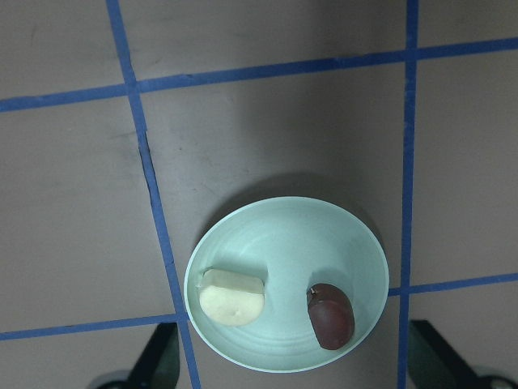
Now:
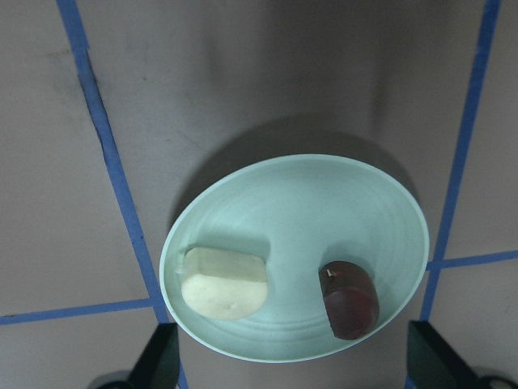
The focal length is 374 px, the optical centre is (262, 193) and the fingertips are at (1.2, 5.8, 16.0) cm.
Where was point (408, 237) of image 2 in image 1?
[373, 264]
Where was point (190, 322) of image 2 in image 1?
[206, 331]
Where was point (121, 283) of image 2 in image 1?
[156, 300]
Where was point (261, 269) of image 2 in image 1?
[259, 286]
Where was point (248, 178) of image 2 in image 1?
[248, 215]
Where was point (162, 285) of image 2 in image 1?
[185, 297]
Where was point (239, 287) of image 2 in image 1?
[242, 297]
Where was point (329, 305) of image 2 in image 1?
[312, 316]
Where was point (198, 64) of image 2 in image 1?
[215, 139]
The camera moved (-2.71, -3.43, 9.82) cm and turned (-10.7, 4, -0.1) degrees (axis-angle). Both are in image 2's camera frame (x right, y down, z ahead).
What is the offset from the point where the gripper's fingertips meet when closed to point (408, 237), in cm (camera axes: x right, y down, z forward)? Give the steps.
Same point in image 1: (373, 264)
Lens distortion: small
Without the rotation = (373, 264) rotated by (10.7, -4, 0.1) degrees = (343, 193)
Parallax in x = 343 - 408 = -65 px
Pixels from centre = 343 - 262 = 81 px
Depth = (focal length * move right - pixels from centre * move ahead) / parallax = (374 * (-2.71) - 81 * 9.82) / (-65) = (-1013.54 - 795.42) / (-65) = -1808.96 / (-65) = 27.8 cm
Right of the camera = (x - centre x) * depth / focal length = (408 - 262) * 27.8 / 374 = 10.9 cm
Down from the camera = (y - centre y) * depth / focal length = (237 - 193) * 27.8 / 374 = 3.3 cm
Offset = (right, down, depth) - fingertips = (10.9, 3.3, 27.8) - (1.2, 5.8, 16.0) = (9.7, -2.5, 11.8) cm
Is that point where the fingertips would close? no
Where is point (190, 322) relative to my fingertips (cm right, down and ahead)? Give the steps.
Same point in image 1: (206, 331)
Lens distortion: small
Without the rotation = (206, 331) rotated by (10.7, -4, 0.1) degrees = (182, 257)
Parallax in y = 257 - 322 = -65 px
Pixels from centre = 257 - 193 = 64 px
Depth = (focal length * move down - pixels from centre * move ahead) / parallax = (374 * (-3.43) - 64 * 9.82) / (-65) = (-1282.82 - 628.48) / (-65) = -1911.3 / (-65) = 29.4 cm
Right of the camera = (x - centre x) * depth / focal length = (190 - 262) * 29.4 / 374 = -5.7 cm
Down from the camera = (y - centre y) * depth / focal length = (322 - 193) * 29.4 / 374 = 10.1 cm
Offset = (right, down, depth) - fingertips = (-5.7, 10.1, 29.4) - (1.2, 5.8, 16.0) = (-6.9, 4.3, 13.4) cm
Is that point where the fingertips would close? no
